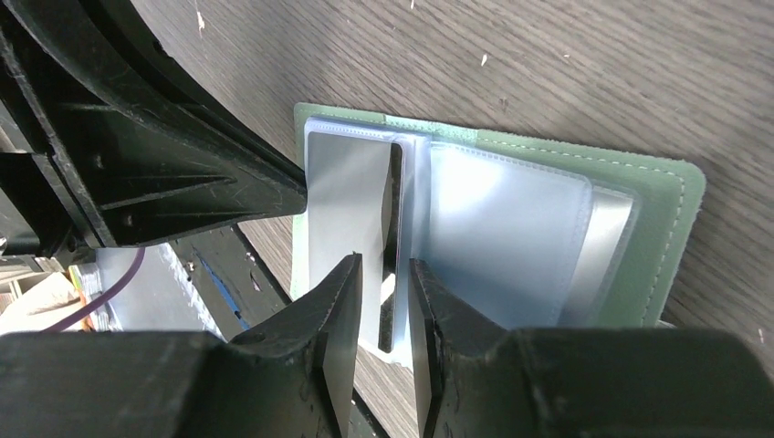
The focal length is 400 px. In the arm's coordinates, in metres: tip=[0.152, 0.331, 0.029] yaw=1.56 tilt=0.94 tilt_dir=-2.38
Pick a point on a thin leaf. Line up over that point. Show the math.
Thin leaf: at (351, 201)
Going straight down, the gripper lands at: (393, 260)
Gap right in the image ≈ -0.023 m
Gap up in the image ≈ 0.021 m
Image right, in the arm's axes = (cos(yaw), sin(yaw)) = (cos(1.56), sin(1.56)) = (0.011, 1.000)
Image up, in the arm's axes = (-sin(yaw), cos(yaw)) = (-1.000, 0.011)
Move = gap right × image right + gap up × image up = -0.023 × (0.011, 1.000) + 0.021 × (-1.000, 0.011) = (-0.021, -0.023) m
Goal = tip + move = (0.152, 0.331) + (-0.021, -0.023) = (0.131, 0.308) m
Length of the move = √((-0.021)² + (-0.023)²) = 0.031 m
Lined up to begin with (within 0.02 m)? 0.031 ≥ 0.02, so no
